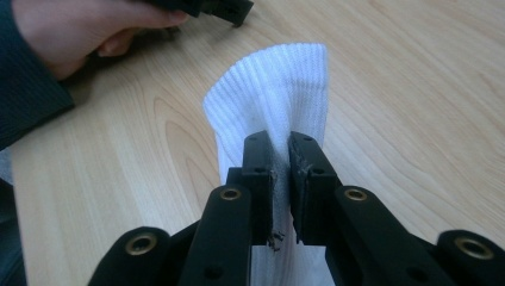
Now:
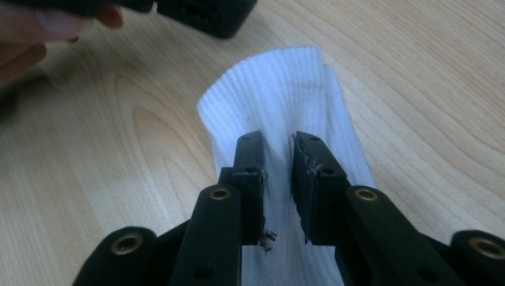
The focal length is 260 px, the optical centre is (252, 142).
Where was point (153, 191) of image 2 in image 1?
[176, 181]
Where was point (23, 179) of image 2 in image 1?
[81, 167]
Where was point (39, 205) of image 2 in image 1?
[92, 186]
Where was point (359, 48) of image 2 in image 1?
[331, 90]
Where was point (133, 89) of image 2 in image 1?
[167, 108]
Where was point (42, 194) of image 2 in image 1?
[94, 179]
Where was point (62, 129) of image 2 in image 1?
[112, 133]
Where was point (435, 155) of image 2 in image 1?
[378, 167]
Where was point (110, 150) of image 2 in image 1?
[146, 150]
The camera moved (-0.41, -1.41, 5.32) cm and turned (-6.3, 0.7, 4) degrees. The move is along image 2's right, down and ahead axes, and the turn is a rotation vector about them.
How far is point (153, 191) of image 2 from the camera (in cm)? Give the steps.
Same point in image 1: (176, 181)
Lens distortion: small
Without the rotation = (176, 181) rotated by (6.3, -0.7, -4) degrees = (175, 157)
Disparity in y = 157 - 191 = -34 px
Pixels from centre = 157 - 142 = 15 px
Depth = (focal length * move down - pixels from centre * move ahead) / disparity = (260 * (-1.41) - 15 * 5.32) / (-34) = (-366.6 - 79.8) / (-34) = -446.4 / (-34) = 13.1 cm
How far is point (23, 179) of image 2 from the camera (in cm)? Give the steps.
Same point in image 1: (81, 167)
Lens distortion: small
Without the rotation = (81, 167) rotated by (6.3, -0.7, -4) degrees = (79, 150)
Disparity in x = 79 - 23 = 56 px
Pixels from centre = 79 - 252 = -173 px
Depth = (focal length * move right - pixels from centre * move ahead) / disparity = (260 * (-0.41) - (-173) * 5.32) / 56 = (-106.6 - (-920.36)) / 56 = 813.76 / 56 = 14.5 cm
